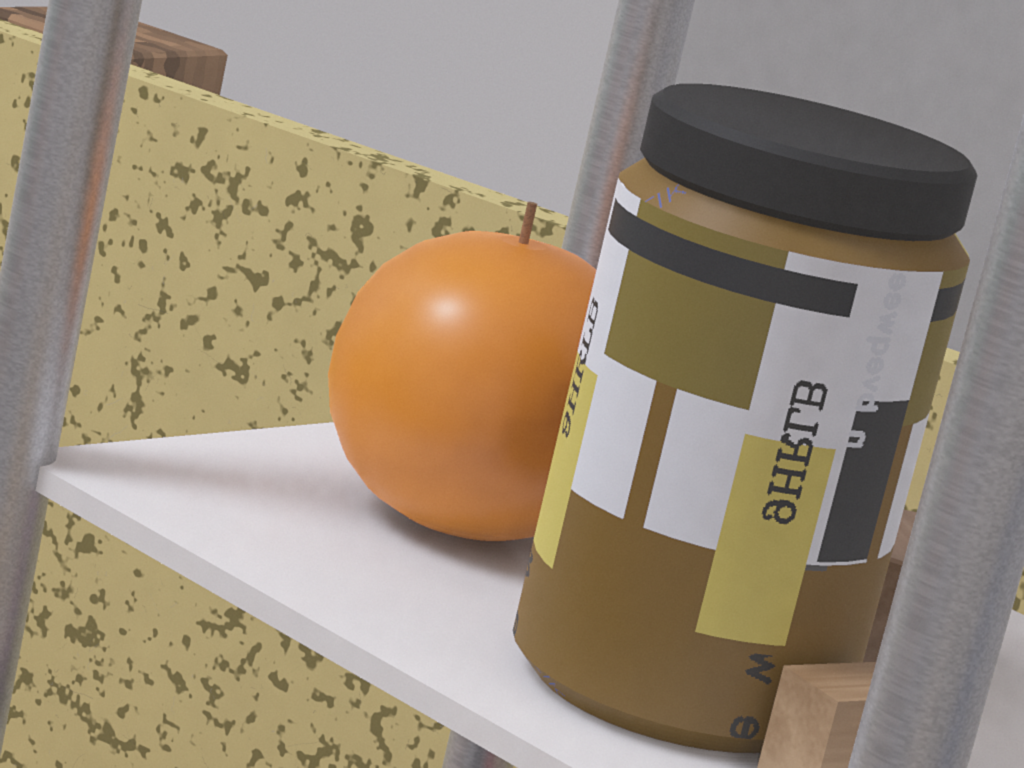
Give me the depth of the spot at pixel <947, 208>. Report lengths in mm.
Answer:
About 615 mm from the camera.
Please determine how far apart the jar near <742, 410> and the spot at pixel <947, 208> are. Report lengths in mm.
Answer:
That's roughly 60 mm.
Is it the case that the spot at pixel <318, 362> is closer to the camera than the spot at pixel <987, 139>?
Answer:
Yes.
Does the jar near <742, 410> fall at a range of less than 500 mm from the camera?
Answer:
No.
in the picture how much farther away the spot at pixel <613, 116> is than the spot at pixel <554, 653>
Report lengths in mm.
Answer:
About 207 mm further away.
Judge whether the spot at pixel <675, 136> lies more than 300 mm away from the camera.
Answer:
Yes.
